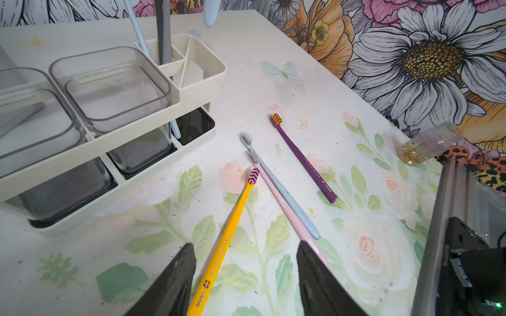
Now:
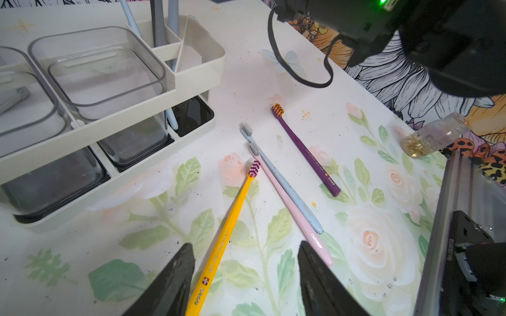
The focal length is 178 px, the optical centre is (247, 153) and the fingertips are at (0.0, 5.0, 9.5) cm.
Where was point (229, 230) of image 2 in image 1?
[229, 235]
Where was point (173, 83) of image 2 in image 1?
[177, 97]
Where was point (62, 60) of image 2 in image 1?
[78, 78]
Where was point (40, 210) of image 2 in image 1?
[53, 216]
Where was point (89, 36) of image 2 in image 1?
[102, 56]
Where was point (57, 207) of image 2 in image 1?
[68, 213]
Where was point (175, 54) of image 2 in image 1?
[179, 70]
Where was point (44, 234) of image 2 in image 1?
[55, 238]
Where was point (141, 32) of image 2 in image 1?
[149, 50]
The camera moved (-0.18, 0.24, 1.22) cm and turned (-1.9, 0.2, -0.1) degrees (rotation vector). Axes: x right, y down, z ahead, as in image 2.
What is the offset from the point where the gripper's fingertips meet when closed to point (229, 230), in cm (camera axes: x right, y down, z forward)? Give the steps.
In image 1: (229, 235)
Lens distortion: small
With the camera's turn undone = (229, 235) rotated by (1.9, -0.2, 0.1) degrees = (229, 228)
Disparity in y = 228 - 230 = -2 px, too small to triangulate
Depth ~ 20.7 cm
Right of the camera ~ -2.1 cm
Down from the camera ~ 8.5 cm
Offset = (right, down, depth) - fingertips = (-2.1, 8.5, 20.7) - (0.0, 5.0, 9.5) = (-2.1, 3.5, 11.2) cm
Is that point where the fingertips would close? no
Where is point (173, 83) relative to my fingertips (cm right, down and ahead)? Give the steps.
In image 1: (177, 97)
Lens distortion: small
With the camera's turn undone = (177, 97) rotated by (1.9, -0.2, 0.1) degrees = (176, 90)
Disparity in y = 90 - 83 = 7 px, too small to triangulate
Depth ~ 16.2 cm
Right of the camera ~ -6.8 cm
Down from the camera ~ -6.0 cm
Offset = (right, down, depth) - fingertips = (-6.8, -6.0, 16.2) - (0.0, 5.0, 9.5) = (-6.8, -11.0, 6.7) cm
Is that point where the fingertips would close? no
